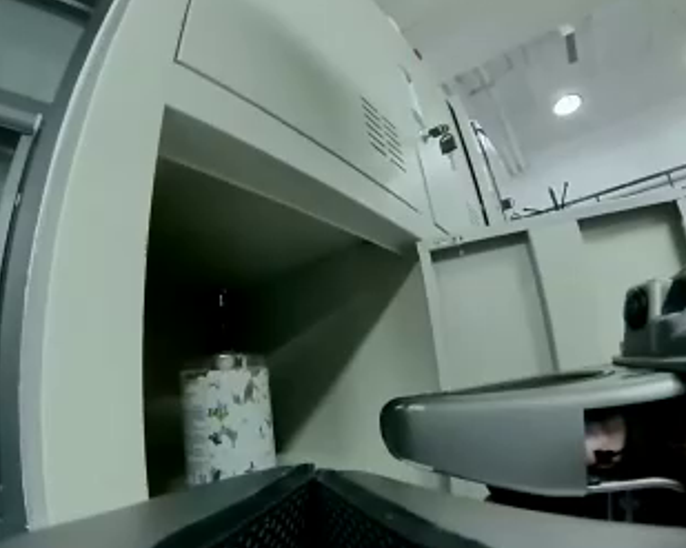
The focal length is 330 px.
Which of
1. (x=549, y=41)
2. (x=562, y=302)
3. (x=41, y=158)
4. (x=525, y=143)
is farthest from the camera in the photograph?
(x=525, y=143)

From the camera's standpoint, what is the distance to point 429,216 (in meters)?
0.348

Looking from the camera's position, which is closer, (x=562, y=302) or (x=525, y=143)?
(x=562, y=302)

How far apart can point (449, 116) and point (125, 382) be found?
2.381ft

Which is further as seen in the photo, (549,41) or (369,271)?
(549,41)

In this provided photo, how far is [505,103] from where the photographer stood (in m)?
4.818

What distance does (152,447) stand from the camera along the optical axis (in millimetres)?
414

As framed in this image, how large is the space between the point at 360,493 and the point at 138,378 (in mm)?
76

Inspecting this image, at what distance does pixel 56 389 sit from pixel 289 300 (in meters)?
0.365

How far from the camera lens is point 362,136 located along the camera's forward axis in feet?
0.895

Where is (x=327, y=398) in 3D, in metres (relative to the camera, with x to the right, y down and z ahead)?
(-0.017, 0.143, 0.367)

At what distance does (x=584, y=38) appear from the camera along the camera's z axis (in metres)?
3.522

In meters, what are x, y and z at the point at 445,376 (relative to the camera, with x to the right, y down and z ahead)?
(0.087, 0.086, 0.272)

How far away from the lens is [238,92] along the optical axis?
16.6cm

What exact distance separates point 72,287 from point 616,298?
34.7 cm

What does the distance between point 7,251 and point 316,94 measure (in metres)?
0.705

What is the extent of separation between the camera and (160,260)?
37.7 cm

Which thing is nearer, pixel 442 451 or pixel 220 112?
pixel 442 451

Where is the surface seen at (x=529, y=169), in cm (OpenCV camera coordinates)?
(324.9, -183.9, 540.3)

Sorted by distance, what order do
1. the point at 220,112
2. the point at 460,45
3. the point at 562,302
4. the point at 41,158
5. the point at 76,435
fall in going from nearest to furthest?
the point at 76,435 < the point at 220,112 < the point at 562,302 < the point at 41,158 < the point at 460,45

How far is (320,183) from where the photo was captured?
0.206 meters

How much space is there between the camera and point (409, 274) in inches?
13.03

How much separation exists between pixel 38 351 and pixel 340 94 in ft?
0.889
